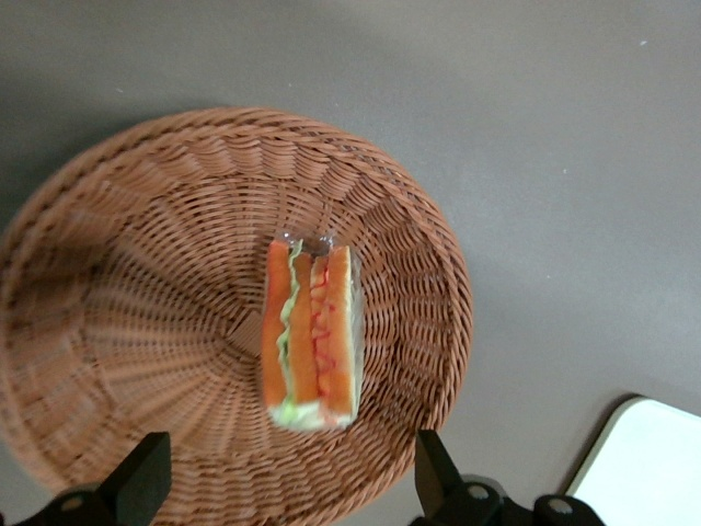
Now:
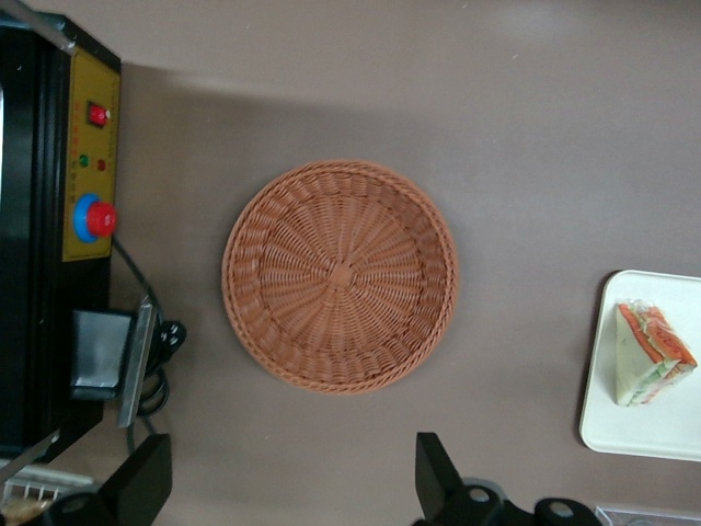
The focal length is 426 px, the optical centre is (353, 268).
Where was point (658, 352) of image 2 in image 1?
out of view
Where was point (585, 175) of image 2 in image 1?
[651, 260]
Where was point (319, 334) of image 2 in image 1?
[186, 424]
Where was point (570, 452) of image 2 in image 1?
out of view
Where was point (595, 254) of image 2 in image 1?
[618, 368]
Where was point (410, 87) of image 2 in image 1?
[475, 24]
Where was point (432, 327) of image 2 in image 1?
[391, 457]
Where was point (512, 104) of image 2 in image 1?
[608, 120]
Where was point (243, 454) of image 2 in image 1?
out of view
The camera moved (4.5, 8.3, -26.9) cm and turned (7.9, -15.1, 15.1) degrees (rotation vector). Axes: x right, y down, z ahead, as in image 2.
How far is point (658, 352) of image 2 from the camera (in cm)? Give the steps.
Same point in image 1: out of view, so can't triangulate
Depth ~ 51.6 cm
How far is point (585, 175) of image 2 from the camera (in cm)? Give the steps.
Same point in image 1: (651, 260)
Lens distortion: small
Corrected for the turn = (651, 260) rotated by (-7.9, 15.1, -15.1) degrees = (848, 209)
Disparity in x = 848 - 585 = 263 px
Pixels from centre = 848 - 353 = 495 px
Depth = (focal length * move right - pixels from centre * move ahead) / disparity = (426 * 4.5 - 495 * (-26.9)) / 263 = (1917 - (-13315.5)) / 263 = 15232.5 / 263 = 57.9 cm
